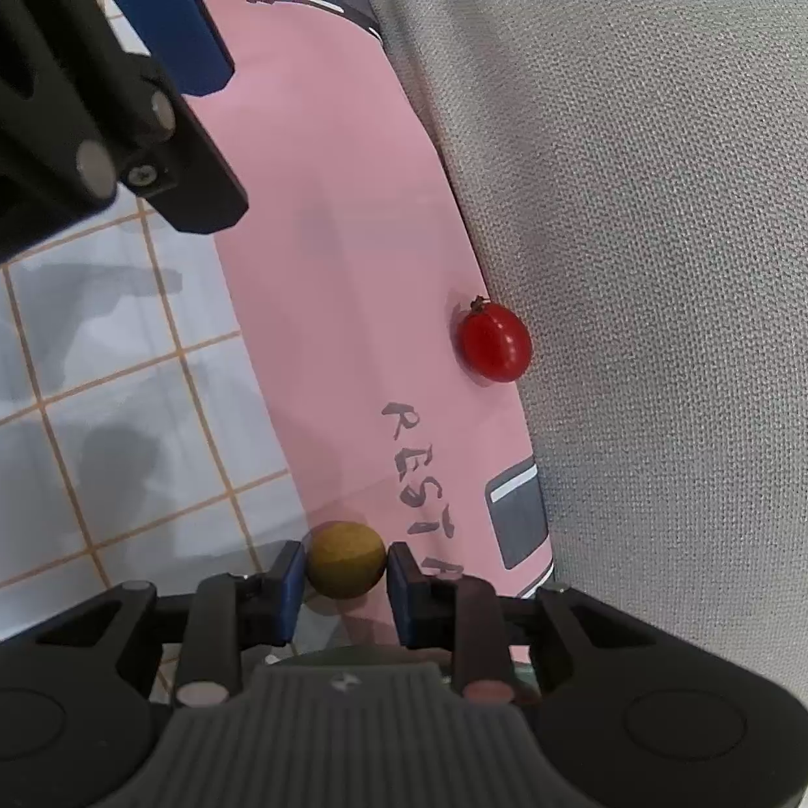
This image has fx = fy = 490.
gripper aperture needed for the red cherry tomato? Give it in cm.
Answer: 3.3 cm.
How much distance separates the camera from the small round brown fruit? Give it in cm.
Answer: 13.3 cm.
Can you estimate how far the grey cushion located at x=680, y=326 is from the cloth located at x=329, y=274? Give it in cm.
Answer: 13.2 cm.
